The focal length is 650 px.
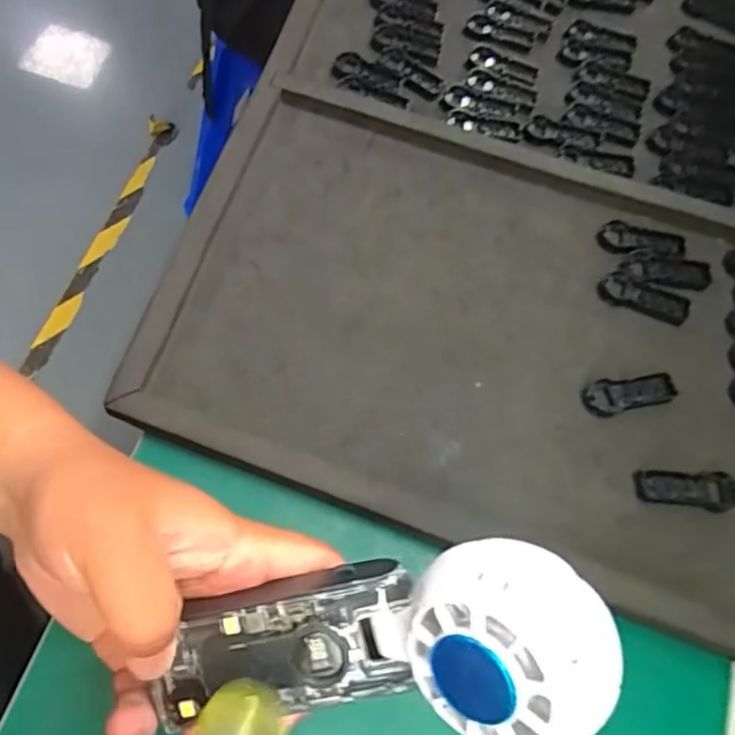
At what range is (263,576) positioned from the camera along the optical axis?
0.267m

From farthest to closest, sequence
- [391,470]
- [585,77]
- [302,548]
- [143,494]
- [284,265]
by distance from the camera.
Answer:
[585,77], [284,265], [391,470], [302,548], [143,494]

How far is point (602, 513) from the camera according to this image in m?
0.415

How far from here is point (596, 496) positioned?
0.418 m

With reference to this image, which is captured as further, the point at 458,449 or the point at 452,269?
the point at 452,269

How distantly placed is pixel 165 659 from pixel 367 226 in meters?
0.310

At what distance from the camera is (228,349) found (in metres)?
0.399

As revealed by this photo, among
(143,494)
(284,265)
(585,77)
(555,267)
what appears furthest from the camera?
(585,77)

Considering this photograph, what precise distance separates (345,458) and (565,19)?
417mm

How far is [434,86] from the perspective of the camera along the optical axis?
506mm

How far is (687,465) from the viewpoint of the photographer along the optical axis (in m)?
0.437

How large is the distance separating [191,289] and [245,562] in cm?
20.5

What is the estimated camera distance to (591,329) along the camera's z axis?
46.1cm

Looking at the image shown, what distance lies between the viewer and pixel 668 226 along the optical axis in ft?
1.632

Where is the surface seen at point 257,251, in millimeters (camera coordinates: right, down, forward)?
(-76, -77, 422)

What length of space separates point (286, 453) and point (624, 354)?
0.228m

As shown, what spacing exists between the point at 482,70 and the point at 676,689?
0.424 m

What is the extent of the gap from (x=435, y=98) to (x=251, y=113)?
5.79 inches

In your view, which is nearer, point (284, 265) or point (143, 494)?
point (143, 494)

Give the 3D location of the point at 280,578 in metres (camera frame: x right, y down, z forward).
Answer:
(-0.039, 0.087, 0.271)

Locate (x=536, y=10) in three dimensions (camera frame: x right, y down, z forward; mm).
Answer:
(129, -291, 558)

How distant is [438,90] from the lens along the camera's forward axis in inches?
19.87

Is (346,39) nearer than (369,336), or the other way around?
(369,336)
